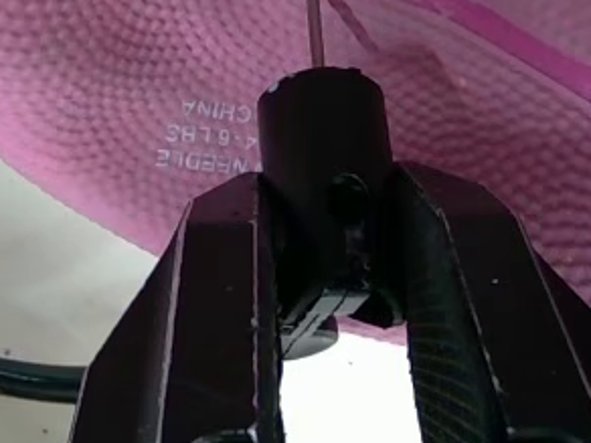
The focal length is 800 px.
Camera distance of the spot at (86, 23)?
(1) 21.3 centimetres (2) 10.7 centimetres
2

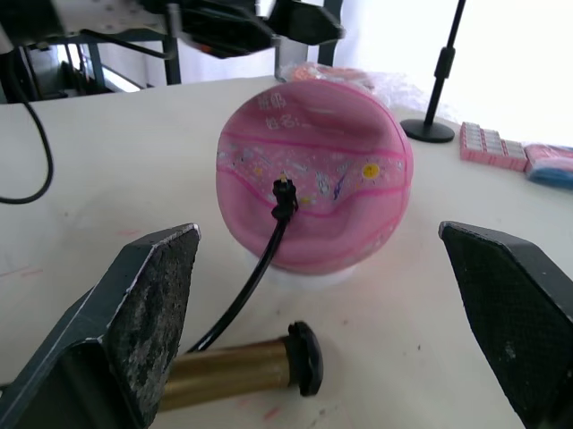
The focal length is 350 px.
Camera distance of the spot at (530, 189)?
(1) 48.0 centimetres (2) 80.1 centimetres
1

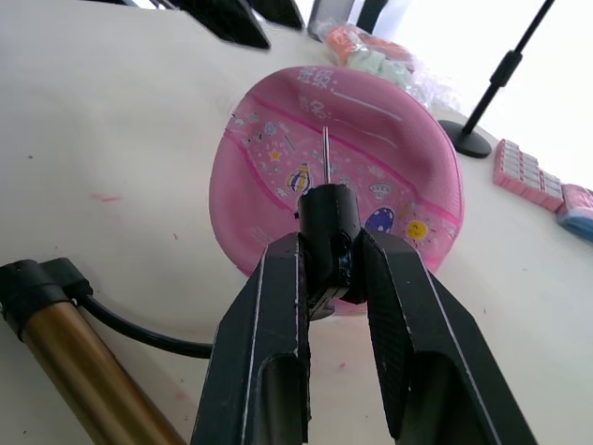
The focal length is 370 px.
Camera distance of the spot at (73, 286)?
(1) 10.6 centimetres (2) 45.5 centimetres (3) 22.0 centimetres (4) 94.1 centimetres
3

